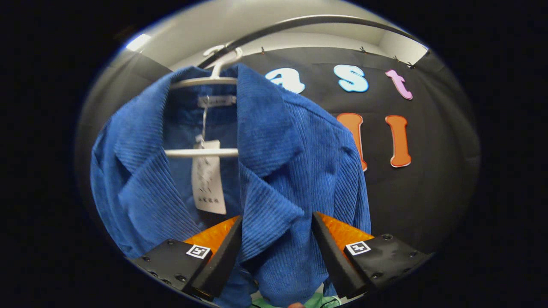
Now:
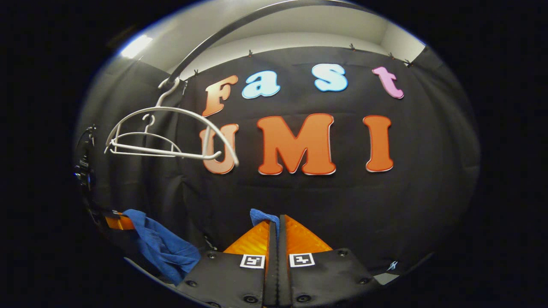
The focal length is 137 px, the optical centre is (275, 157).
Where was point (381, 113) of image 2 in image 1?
[398, 113]
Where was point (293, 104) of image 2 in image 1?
[321, 103]
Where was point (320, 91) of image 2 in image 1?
[345, 91]
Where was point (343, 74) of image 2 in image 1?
[363, 76]
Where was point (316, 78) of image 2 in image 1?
[339, 79]
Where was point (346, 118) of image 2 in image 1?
[372, 117]
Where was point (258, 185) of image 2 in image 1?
hidden
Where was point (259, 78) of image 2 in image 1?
[279, 75]
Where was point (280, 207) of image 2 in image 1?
hidden
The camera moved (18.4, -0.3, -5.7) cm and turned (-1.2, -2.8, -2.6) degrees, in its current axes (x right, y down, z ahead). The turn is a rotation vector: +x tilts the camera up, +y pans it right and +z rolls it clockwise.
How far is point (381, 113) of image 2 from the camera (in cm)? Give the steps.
Same point in image 1: (398, 113)
Lens distortion: too large to triangulate
Depth ≈ 50.7 cm
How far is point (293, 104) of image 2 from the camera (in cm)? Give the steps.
Same point in image 1: (321, 103)
Lens distortion: too large to triangulate
Depth ≈ 64.4 cm
